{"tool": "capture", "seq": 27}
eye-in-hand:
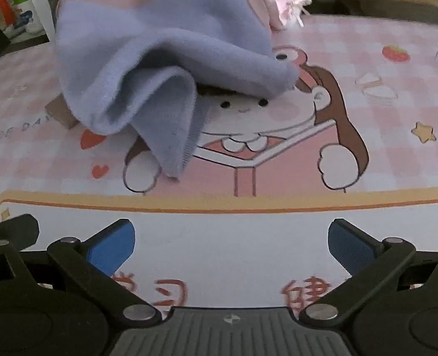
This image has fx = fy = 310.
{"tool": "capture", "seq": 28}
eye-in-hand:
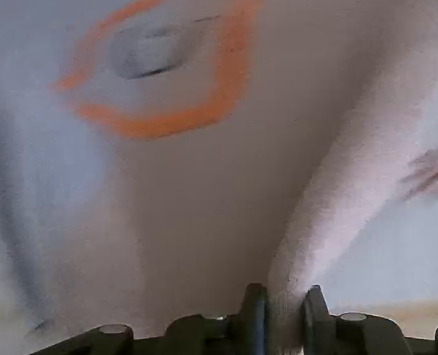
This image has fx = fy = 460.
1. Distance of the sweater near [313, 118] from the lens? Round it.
Depth: 9 inches.
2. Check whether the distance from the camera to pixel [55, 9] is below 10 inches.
No
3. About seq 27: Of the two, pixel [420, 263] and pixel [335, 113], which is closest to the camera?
Pixel [420, 263] is closer.
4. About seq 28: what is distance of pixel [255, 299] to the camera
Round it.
4 inches from the camera.
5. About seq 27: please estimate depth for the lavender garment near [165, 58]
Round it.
Its depth is about 9 inches.
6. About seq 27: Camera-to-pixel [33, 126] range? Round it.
Roughly 13 inches.
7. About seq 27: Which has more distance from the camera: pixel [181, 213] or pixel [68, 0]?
pixel [68, 0]
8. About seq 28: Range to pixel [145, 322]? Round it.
Depth: 8 inches.
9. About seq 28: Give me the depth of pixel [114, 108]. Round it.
I'd estimate 11 inches.
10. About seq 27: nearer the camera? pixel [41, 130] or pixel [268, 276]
It's pixel [268, 276].
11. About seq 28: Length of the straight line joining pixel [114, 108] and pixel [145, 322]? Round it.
About 5 inches, straight-line.
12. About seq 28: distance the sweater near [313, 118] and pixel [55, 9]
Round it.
Roughly 11 inches in a straight line.
